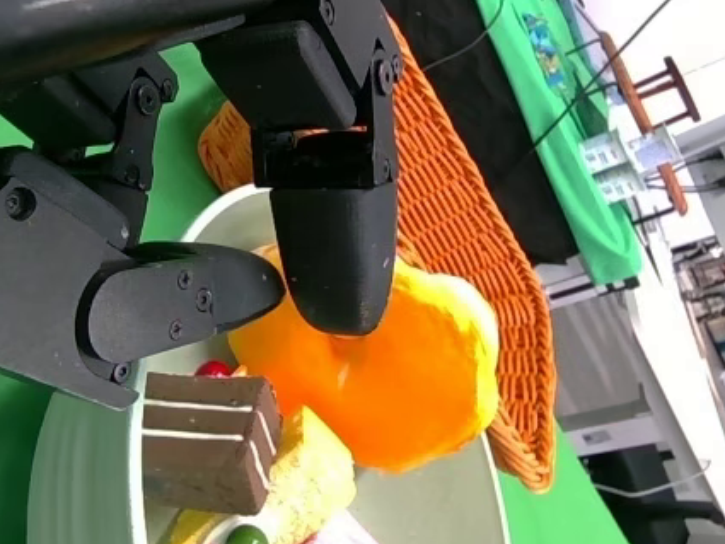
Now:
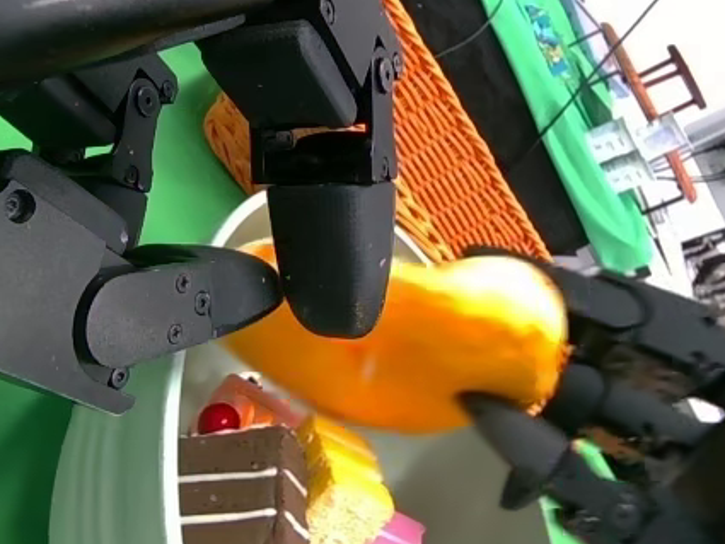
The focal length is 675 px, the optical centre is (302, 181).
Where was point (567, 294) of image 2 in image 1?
moved
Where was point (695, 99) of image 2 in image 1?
[689, 112]
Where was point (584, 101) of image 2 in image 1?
[579, 111]
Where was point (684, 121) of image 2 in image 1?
[678, 133]
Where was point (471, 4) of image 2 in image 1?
[470, 13]
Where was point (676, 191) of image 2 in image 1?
[667, 203]
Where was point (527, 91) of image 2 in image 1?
[523, 101]
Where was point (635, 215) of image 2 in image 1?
[626, 226]
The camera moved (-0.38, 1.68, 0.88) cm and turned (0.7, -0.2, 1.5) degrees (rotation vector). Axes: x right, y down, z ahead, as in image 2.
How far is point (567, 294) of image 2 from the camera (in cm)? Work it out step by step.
Match in image 1: it moved, so can't triangulate
Estimated depth ~ 25.5 cm
